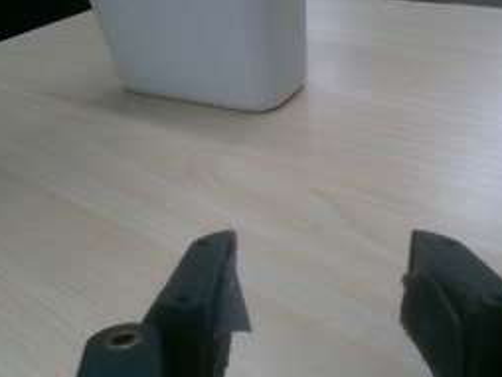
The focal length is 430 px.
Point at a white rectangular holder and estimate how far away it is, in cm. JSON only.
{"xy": [206, 48], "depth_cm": 26.3}
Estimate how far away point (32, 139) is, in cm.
28.4
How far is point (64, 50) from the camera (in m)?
0.403
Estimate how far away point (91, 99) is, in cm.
32.1
